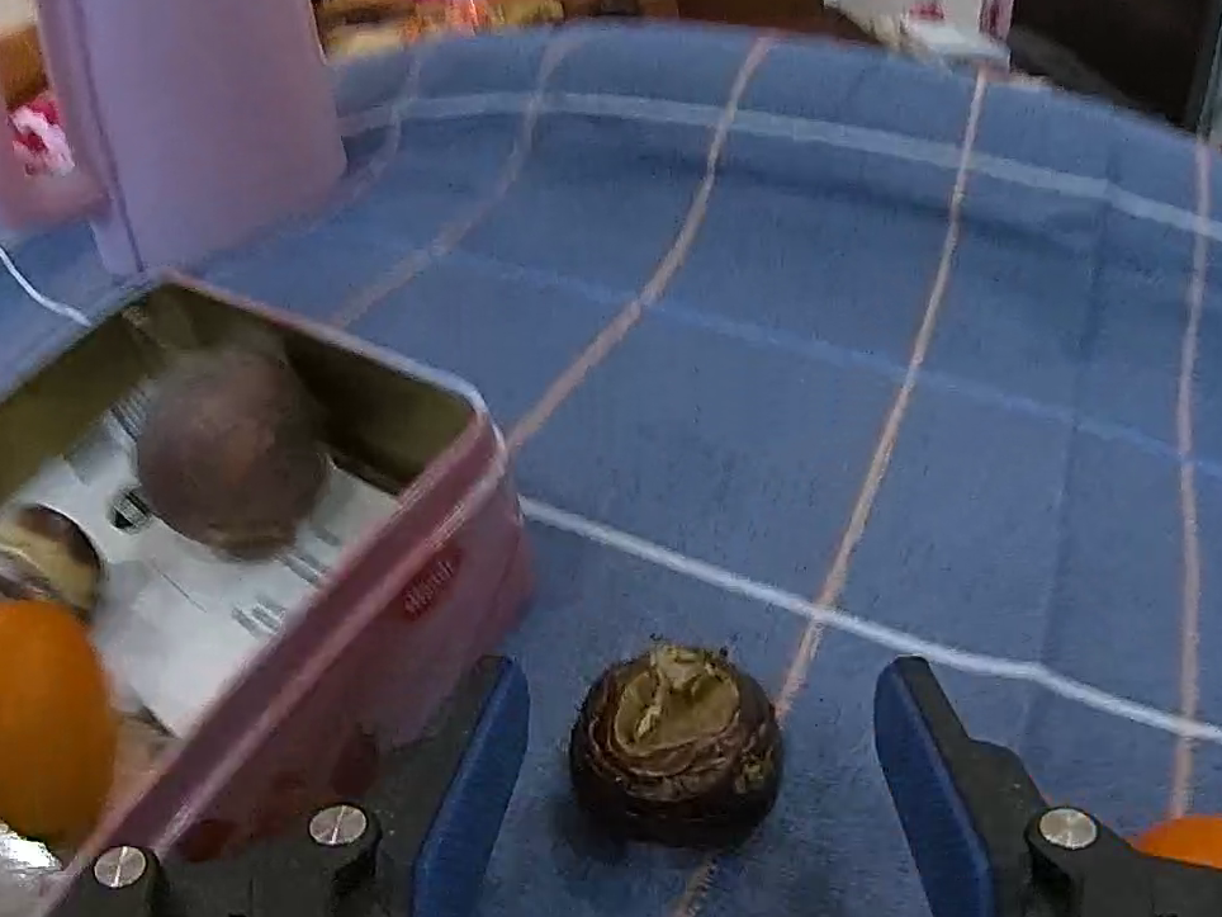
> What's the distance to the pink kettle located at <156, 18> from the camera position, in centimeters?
About 22 cm.
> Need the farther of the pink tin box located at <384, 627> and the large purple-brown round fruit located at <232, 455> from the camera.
The large purple-brown round fruit.
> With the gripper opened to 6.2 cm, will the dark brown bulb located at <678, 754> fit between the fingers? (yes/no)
Yes.
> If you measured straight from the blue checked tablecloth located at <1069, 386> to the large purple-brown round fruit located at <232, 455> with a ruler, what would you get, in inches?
About 9 in.
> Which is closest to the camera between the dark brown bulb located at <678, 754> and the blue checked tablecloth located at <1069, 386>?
The dark brown bulb.
